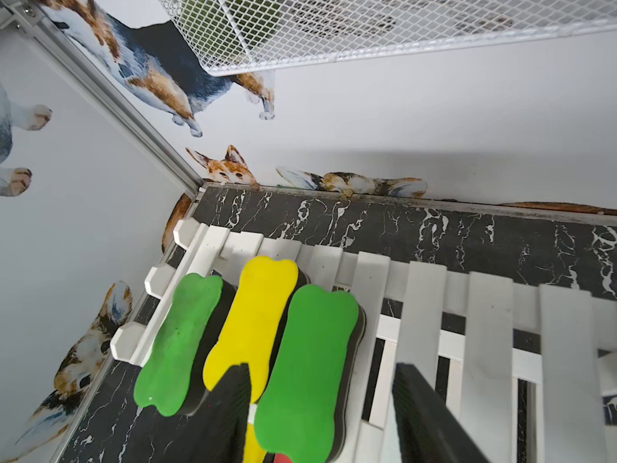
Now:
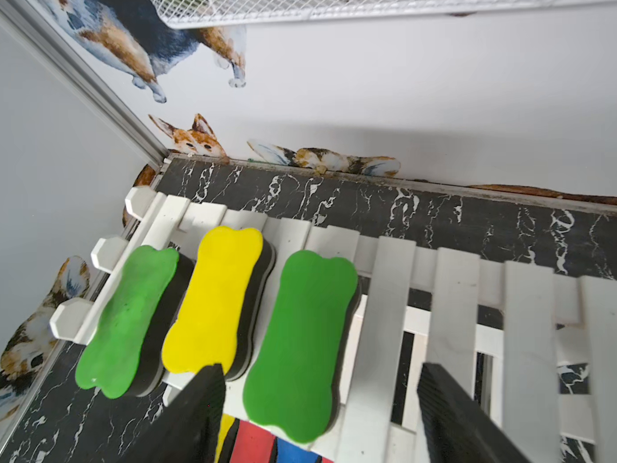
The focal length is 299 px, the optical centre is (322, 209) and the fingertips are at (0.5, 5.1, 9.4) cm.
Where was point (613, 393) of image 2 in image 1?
out of view
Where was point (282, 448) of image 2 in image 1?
out of view
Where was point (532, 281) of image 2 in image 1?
[568, 306]
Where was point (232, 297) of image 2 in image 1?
[268, 322]
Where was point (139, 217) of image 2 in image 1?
[185, 247]
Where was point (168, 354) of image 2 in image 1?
[209, 374]
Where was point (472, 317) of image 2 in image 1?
[508, 342]
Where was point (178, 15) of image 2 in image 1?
[218, 65]
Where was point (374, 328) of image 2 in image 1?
[407, 352]
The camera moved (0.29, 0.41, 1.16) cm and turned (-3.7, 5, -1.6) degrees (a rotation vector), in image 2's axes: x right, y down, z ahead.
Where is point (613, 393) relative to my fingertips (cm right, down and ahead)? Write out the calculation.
Same point in image 1: out of view, so can't triangulate
Depth by eye ≈ 11.7 cm
Right of the camera ≈ 11.5 cm
Down from the camera ≈ 6.7 cm
Offset = (right, down, depth) - fingertips = (11.5, 6.7, 11.7) - (0.5, 5.1, 9.4) = (11.0, 1.6, 2.3) cm
Between the fingers? no
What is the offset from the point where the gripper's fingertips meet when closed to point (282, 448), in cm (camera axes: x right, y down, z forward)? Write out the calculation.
Same point in image 1: out of view, so can't triangulate
Depth by eye ≈ 24.2 cm
Right of the camera ≈ -3.2 cm
Down from the camera ≈ 18.1 cm
Offset = (right, down, depth) - fingertips = (-3.2, 18.1, 24.2) - (0.5, 5.1, 9.4) = (-3.7, 13.0, 14.8) cm
Between the fingers? no
